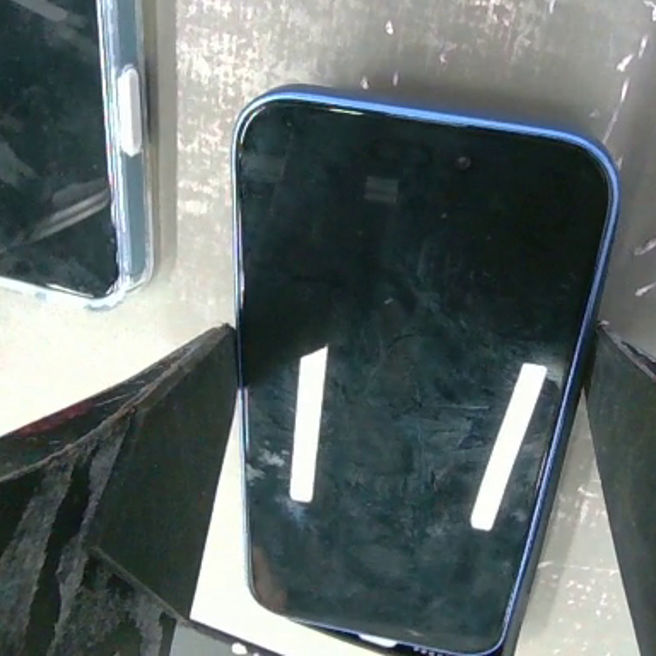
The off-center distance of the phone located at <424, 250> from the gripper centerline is 3mm right.
